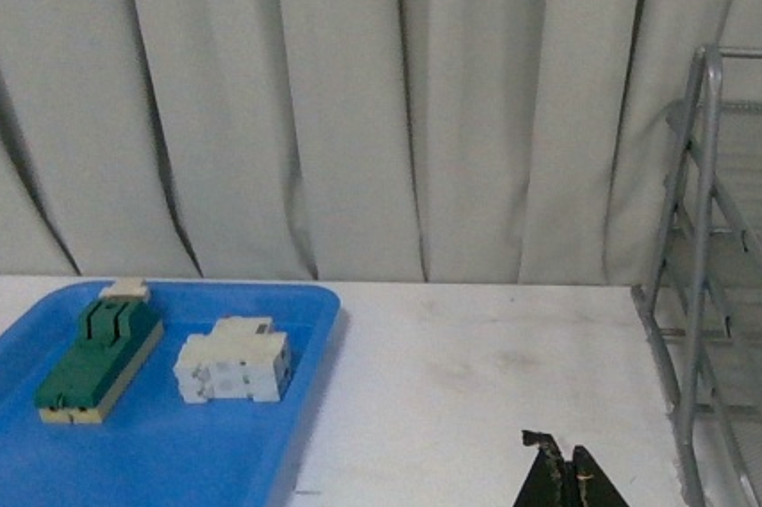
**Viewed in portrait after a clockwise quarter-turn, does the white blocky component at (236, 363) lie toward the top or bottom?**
Top.

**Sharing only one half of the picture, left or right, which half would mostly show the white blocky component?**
Left.

